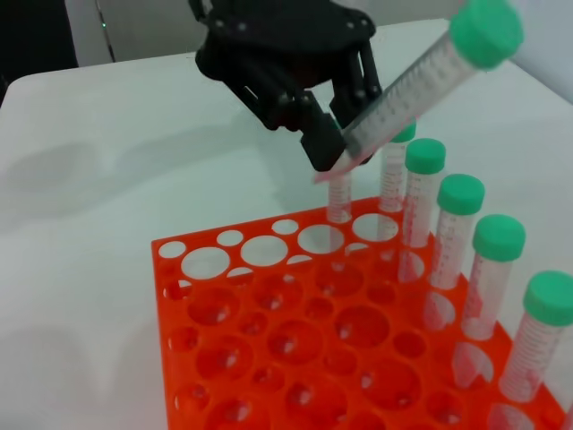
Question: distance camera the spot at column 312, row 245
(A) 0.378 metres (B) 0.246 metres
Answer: A

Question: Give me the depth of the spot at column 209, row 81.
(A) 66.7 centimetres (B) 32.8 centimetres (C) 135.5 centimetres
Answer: A

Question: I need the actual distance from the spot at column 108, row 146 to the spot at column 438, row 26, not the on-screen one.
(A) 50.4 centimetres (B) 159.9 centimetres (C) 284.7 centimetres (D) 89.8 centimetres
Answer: A

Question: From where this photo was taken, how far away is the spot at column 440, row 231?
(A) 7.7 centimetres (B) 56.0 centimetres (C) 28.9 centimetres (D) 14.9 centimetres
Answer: C

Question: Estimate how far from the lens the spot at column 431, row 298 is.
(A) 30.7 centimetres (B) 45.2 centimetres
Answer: A

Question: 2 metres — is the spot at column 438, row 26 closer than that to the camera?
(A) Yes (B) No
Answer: A

